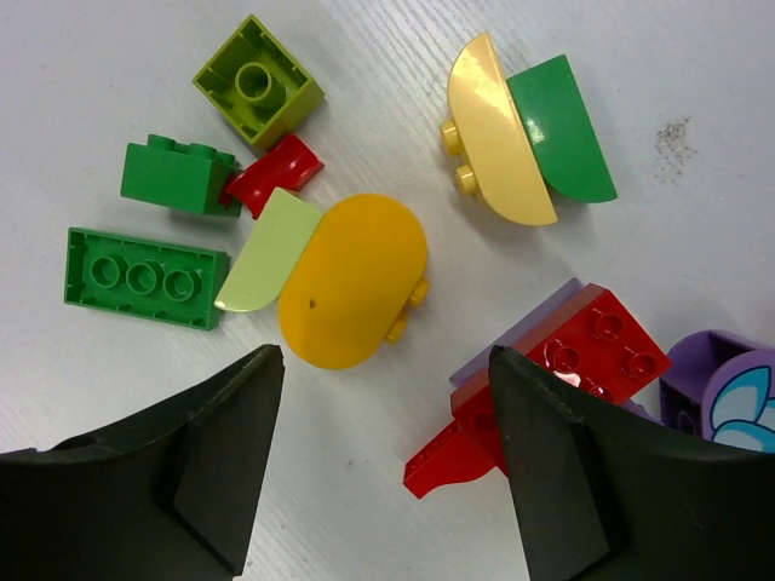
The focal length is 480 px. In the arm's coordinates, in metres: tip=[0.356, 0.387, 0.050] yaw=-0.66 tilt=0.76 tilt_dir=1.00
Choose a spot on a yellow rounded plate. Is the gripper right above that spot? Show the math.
Yellow rounded plate: pixel (356, 275)
Going straight down, the gripper lands at: (386, 347)
Gap right in the image ≈ -0.010 m
Gap up in the image ≈ 0.024 m
Image right, in the arm's axes = (cos(yaw), sin(yaw)) = (cos(-0.66), sin(-0.66)) = (0.790, -0.613)
Image up, in the arm's axes = (-sin(yaw), cos(yaw)) = (0.613, 0.790)
Move = gap right · image right + gap up · image up = -0.010 · (0.790, -0.613) + 0.024 · (0.613, 0.790) = (0.007, 0.025) m
Goal = tip + move = (0.356, 0.387) + (0.007, 0.025) = (0.363, 0.412) m
Length of the move = √(0.007² + 0.025²) = 0.026 m
Lined up (within 0.02 m)? 0.026 ≥ 0.02, so no
